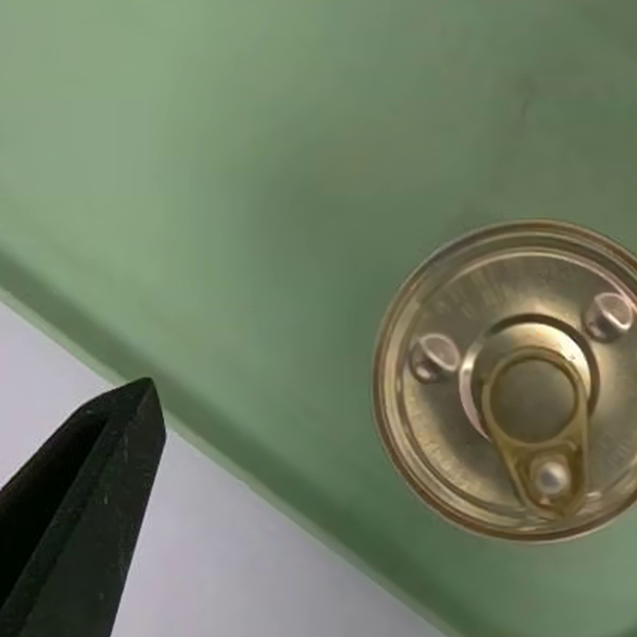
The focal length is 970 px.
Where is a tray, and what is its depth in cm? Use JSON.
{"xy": [184, 111], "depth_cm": 23.1}
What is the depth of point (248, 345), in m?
0.236
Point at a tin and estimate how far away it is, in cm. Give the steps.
Location: (536, 352)
Edge pixels: (534, 221), (534, 540)
Apparent size = 540 - 221 = 319 px
Actual size ≈ 6.5 cm
Distance from the camera = focal length × actual size / apparent size = 970 × 6.5 / 319 = 19.8 cm
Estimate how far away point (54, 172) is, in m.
0.235
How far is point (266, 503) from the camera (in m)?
0.240
